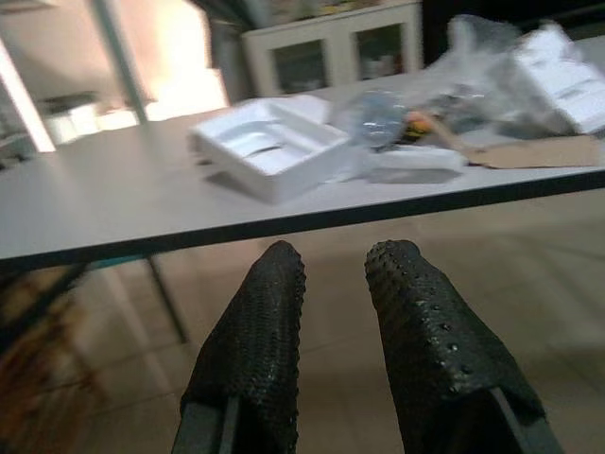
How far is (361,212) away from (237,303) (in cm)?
26.2

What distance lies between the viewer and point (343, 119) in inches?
15.45

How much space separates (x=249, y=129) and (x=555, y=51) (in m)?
0.326

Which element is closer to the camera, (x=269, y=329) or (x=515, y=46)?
(x=269, y=329)

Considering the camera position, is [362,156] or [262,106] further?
[262,106]

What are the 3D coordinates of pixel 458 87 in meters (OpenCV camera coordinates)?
(0.175, -0.159, 0.437)

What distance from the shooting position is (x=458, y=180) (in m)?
0.334

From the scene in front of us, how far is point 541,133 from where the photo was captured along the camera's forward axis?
375 mm

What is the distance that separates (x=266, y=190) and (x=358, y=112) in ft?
0.409

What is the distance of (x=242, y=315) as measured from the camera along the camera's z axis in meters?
0.068

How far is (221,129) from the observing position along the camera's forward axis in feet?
1.438

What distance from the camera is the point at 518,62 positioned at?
37.1 cm

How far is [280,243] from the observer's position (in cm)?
9.9

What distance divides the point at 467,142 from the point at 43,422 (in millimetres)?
1119

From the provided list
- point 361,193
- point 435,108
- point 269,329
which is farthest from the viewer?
point 435,108

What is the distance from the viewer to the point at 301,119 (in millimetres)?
420

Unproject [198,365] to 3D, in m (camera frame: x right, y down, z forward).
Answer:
(-0.018, 0.023, 0.064)

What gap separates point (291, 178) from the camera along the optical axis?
0.348 meters

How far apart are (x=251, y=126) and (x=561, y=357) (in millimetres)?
929

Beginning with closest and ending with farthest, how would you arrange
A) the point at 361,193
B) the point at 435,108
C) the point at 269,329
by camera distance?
the point at 269,329, the point at 361,193, the point at 435,108

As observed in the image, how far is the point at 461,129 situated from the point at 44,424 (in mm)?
1118

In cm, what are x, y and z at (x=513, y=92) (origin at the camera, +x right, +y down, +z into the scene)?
(20.7, -13.4, 37.9)
